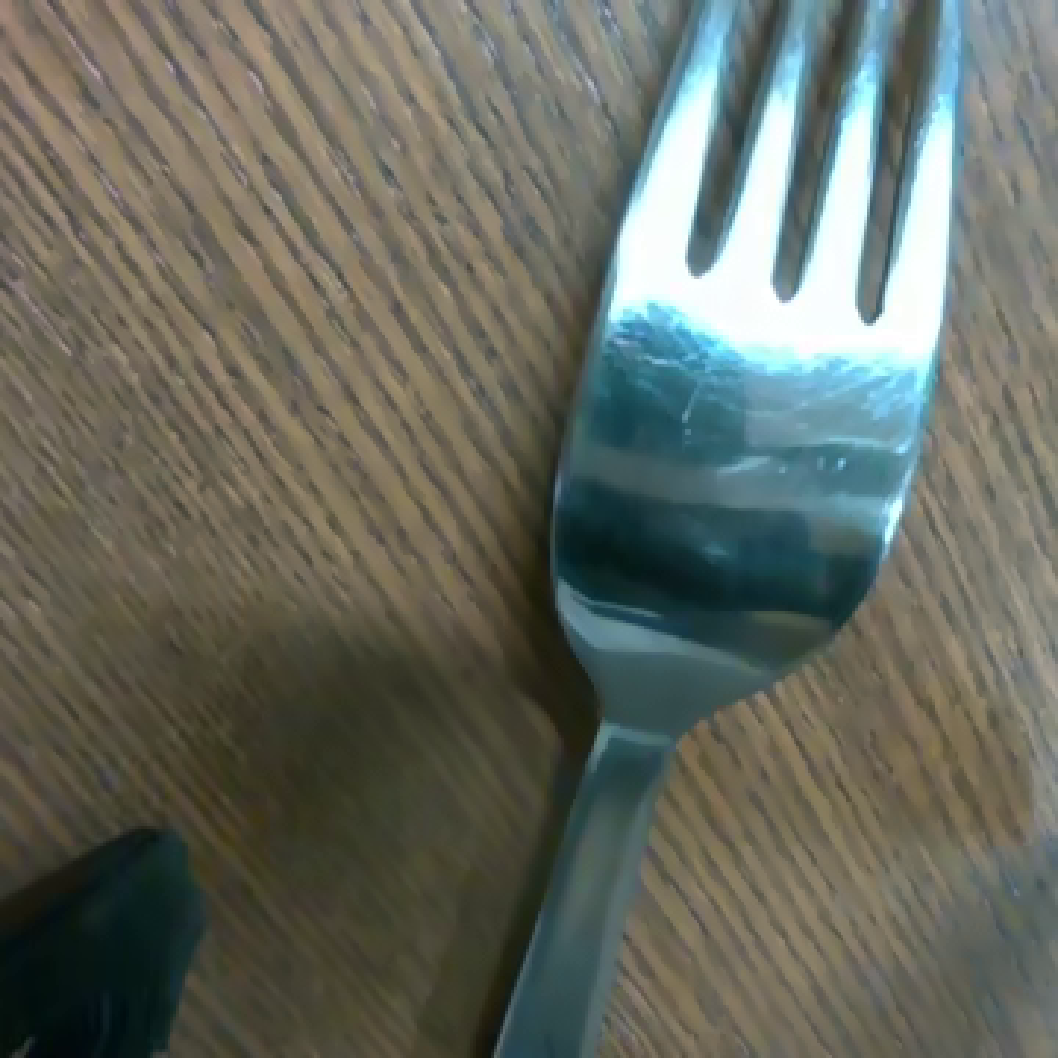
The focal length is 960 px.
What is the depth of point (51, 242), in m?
0.079
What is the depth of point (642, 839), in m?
0.099
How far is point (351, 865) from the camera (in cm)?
9.9
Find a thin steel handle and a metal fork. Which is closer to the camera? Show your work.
Thin steel handle: pixel (559, 1000), depth ≈ 10.4 cm
Metal fork: pixel (742, 445), depth ≈ 7.4 cm
Comparison: 7.4 < 10.4
Closer: metal fork
